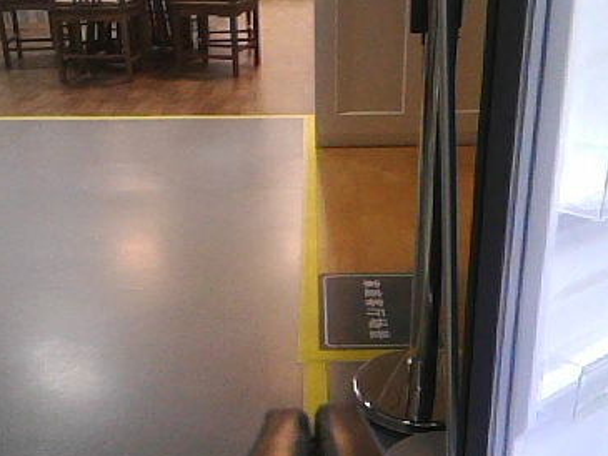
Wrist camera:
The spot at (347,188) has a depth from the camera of 122.6 inches.
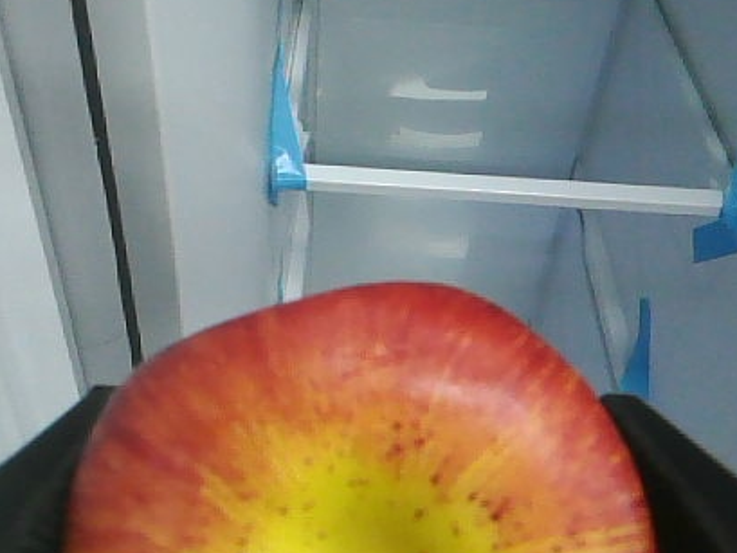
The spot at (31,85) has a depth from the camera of 10.0 inches.
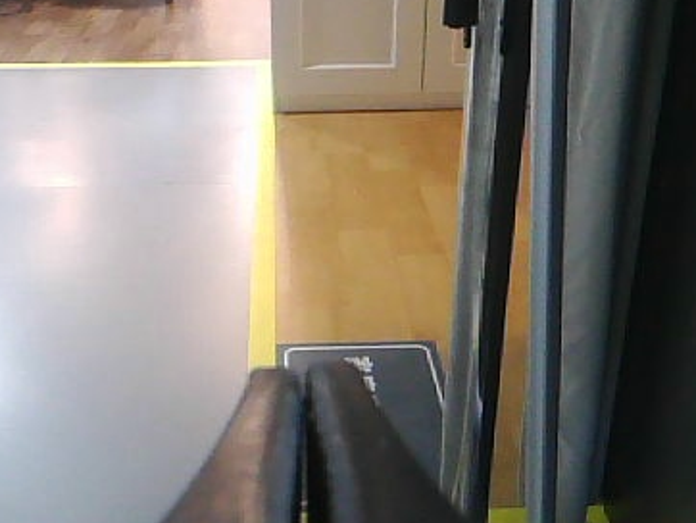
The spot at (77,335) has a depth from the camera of 73.9 inches.
